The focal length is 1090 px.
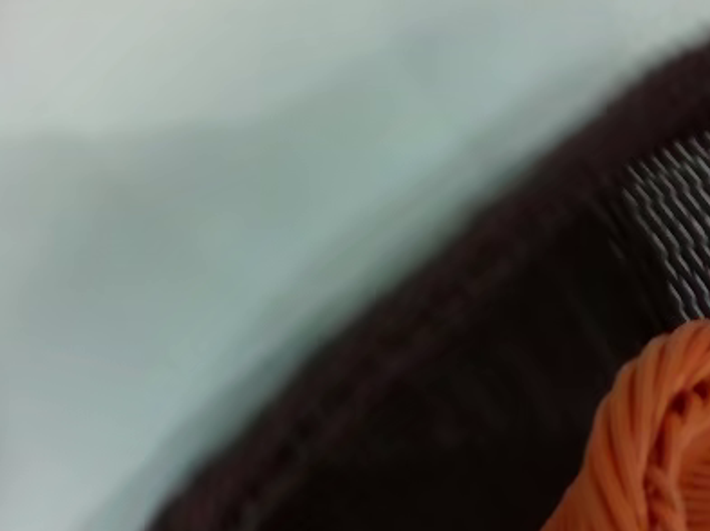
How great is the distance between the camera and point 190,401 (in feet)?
1.088

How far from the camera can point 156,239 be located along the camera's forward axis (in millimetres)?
328

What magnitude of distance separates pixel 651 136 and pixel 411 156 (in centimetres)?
8.7

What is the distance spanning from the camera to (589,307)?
40.3 centimetres

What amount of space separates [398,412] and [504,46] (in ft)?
0.503

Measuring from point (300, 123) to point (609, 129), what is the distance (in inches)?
3.93

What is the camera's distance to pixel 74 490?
12.11 inches

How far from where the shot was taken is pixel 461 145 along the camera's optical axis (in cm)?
40.7

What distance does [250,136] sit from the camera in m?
0.350

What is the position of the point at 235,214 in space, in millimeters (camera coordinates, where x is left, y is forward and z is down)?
(37, 345, -16)

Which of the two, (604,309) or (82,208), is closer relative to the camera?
(82,208)

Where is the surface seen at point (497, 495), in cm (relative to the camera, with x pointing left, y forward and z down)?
(-5.1, 38.3, 8.2)

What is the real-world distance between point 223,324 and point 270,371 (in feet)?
0.075

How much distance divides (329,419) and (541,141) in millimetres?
211

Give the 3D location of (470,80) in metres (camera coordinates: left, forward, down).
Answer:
(-0.043, 0.412, -0.069)

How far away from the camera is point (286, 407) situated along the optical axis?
0.257m

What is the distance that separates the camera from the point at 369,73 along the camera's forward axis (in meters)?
0.382

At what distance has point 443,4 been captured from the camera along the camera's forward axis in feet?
1.330

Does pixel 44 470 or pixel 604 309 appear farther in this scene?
pixel 604 309

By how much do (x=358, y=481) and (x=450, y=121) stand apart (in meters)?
0.138
